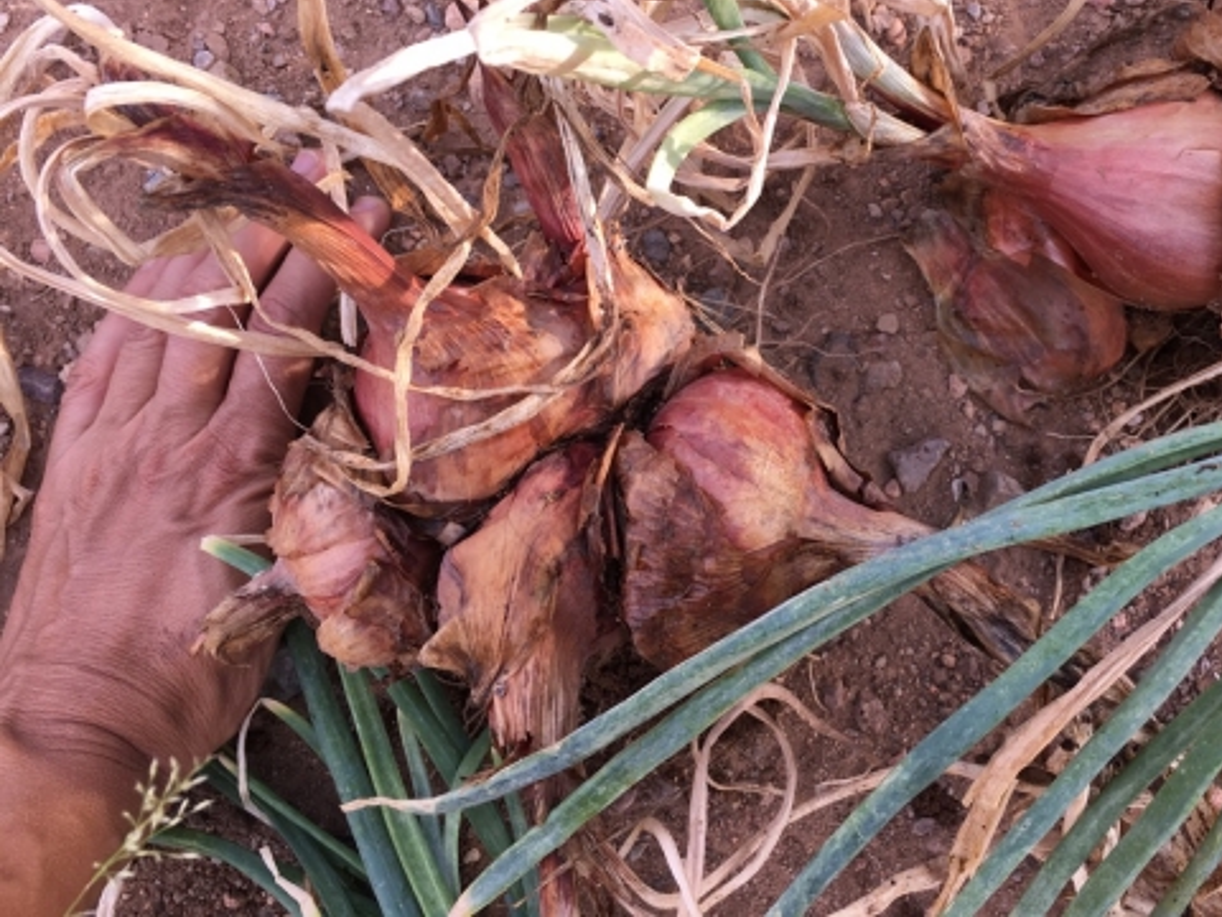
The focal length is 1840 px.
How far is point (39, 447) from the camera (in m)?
0.70
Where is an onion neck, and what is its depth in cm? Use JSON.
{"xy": [535, 161], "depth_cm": 54.0}
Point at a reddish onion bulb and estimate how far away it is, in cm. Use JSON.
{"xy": [759, 523], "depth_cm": 54.3}
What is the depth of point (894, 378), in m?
0.69
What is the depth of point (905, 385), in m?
0.69
